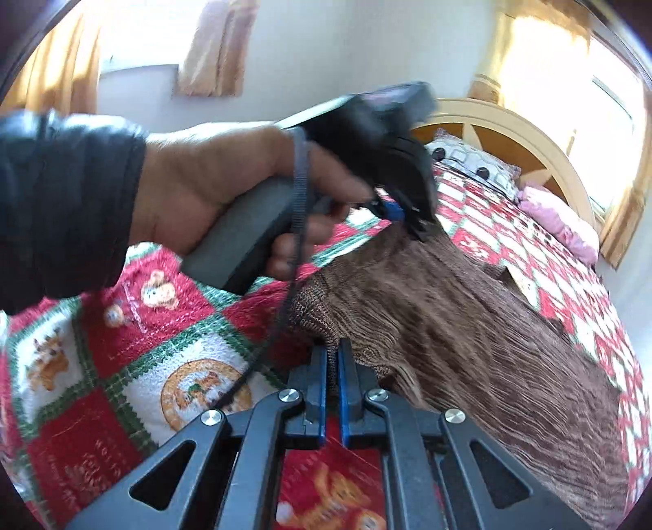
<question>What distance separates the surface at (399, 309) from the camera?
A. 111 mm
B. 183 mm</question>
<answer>B.</answer>
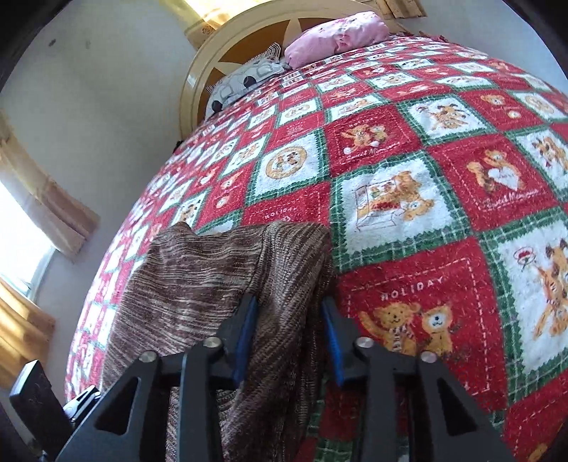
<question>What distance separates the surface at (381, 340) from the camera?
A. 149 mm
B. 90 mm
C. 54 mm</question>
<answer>B.</answer>
